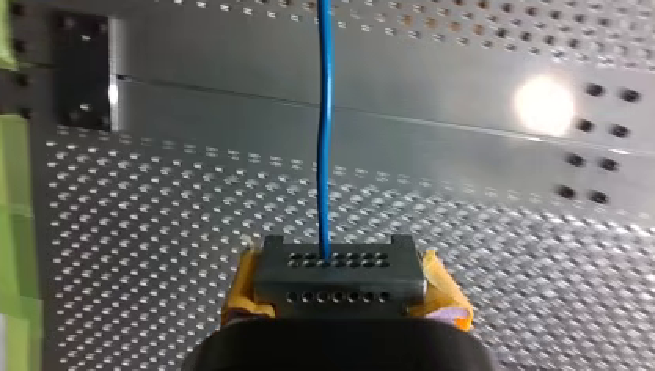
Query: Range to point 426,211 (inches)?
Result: That's 17.4 in.
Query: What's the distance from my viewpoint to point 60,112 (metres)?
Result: Maybe 0.436 m.
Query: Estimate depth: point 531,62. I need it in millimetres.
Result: Roughly 403 mm.
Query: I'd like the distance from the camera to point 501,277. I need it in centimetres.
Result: I'd say 45.6 cm.
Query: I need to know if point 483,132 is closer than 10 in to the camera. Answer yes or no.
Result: no
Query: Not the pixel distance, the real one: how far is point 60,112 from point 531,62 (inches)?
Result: Straight line: 16.5 in.
